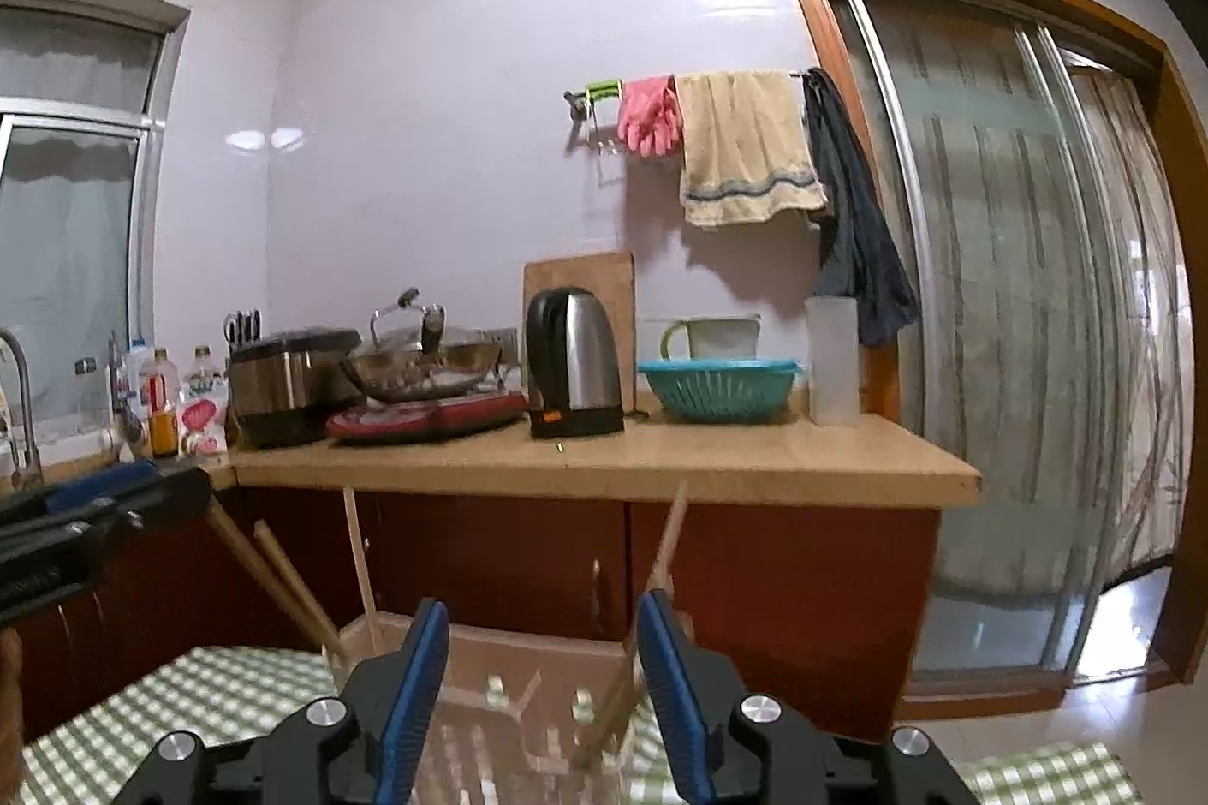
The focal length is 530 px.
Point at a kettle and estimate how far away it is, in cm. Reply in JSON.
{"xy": [572, 352], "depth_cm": 75.3}
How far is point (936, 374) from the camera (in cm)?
92.9
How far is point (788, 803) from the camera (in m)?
0.06
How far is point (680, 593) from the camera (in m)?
0.60
